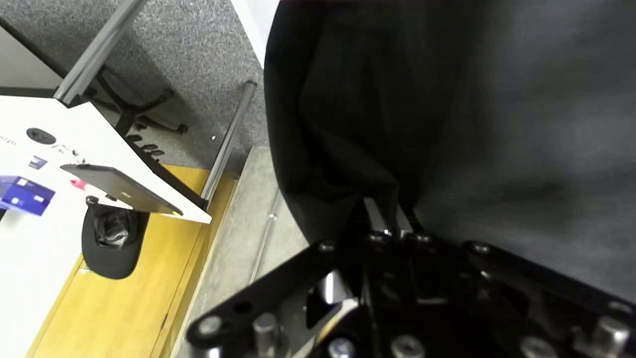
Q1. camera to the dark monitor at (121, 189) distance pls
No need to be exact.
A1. ~1.2 metres

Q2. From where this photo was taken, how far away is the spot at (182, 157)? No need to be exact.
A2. ~2.7 metres

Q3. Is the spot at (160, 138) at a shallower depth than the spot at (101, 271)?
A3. No

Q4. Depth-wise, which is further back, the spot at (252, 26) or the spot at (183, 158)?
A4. The spot at (183, 158)

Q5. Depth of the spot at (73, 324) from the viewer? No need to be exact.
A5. ~2.4 metres

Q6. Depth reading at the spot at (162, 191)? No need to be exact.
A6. ~1.2 metres

